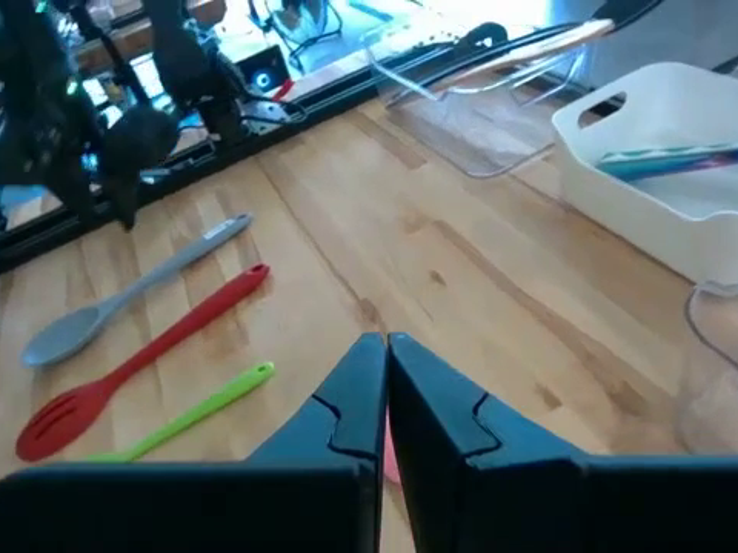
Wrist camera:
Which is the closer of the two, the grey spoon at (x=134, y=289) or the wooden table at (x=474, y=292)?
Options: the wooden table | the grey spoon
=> the wooden table
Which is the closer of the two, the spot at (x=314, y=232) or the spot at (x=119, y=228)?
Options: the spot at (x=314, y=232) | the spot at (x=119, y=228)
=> the spot at (x=314, y=232)
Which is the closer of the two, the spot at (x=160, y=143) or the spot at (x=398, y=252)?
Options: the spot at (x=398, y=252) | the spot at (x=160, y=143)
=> the spot at (x=160, y=143)
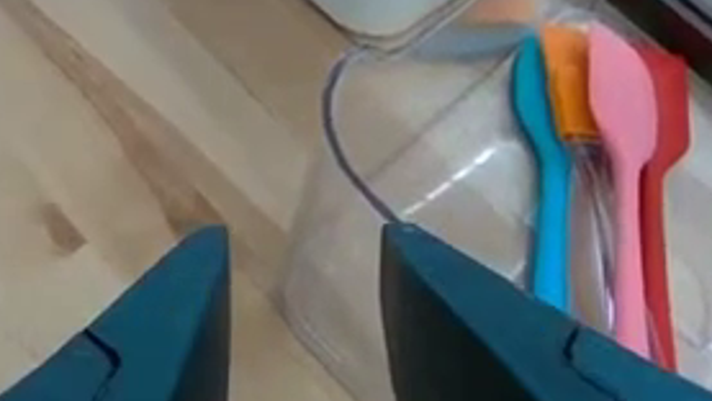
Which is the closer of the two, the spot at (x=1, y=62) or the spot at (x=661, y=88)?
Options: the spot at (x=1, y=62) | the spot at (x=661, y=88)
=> the spot at (x=1, y=62)
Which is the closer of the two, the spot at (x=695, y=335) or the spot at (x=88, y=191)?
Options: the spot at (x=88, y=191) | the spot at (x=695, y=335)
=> the spot at (x=88, y=191)
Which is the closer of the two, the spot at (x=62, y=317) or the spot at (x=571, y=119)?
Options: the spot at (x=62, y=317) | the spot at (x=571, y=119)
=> the spot at (x=62, y=317)
